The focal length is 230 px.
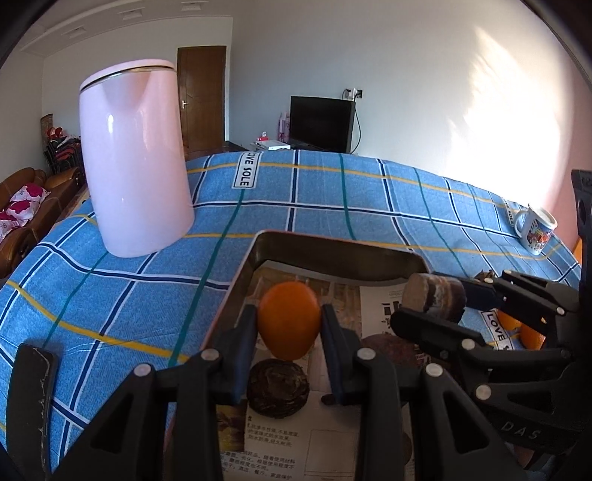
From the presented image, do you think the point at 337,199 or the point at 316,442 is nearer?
the point at 316,442

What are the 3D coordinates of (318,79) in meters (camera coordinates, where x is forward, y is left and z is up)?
(1.702, -0.215, 1.460)

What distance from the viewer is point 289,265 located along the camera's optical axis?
216 mm

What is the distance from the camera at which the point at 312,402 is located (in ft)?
0.389

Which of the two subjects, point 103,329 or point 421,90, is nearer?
point 103,329

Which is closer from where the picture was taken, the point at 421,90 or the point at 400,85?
the point at 421,90

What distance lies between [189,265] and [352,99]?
1.737m

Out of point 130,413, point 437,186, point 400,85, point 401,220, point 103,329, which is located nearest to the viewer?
point 130,413

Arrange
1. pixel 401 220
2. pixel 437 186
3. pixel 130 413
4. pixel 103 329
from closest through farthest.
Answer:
pixel 130 413 → pixel 103 329 → pixel 401 220 → pixel 437 186

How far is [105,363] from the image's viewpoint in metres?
0.110

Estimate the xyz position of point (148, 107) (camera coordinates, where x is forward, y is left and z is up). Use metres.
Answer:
(0.161, 0.141, 0.133)

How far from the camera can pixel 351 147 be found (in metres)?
1.658

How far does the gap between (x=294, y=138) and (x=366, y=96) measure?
0.823 m

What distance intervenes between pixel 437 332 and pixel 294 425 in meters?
0.098

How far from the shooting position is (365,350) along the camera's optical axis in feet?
0.251

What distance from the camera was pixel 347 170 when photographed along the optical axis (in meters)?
0.369

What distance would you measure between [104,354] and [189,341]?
0.079 metres

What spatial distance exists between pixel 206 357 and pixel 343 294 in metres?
0.149

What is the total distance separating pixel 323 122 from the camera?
161.3cm

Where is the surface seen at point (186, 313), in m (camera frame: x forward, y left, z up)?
(0.166, 0.090, -0.059)

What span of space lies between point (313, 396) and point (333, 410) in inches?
0.66

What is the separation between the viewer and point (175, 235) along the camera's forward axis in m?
0.246

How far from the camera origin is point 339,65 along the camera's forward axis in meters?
1.451
